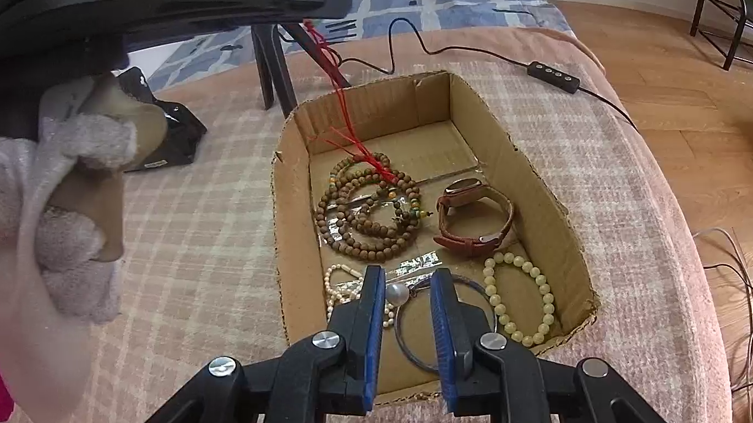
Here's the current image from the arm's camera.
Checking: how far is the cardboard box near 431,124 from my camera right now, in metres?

roughly 0.349m

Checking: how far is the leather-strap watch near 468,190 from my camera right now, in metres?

roughly 0.260m

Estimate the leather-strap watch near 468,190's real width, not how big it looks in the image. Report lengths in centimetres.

roughly 5.9cm

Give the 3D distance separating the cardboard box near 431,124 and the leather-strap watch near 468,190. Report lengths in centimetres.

roughly 11.4cm

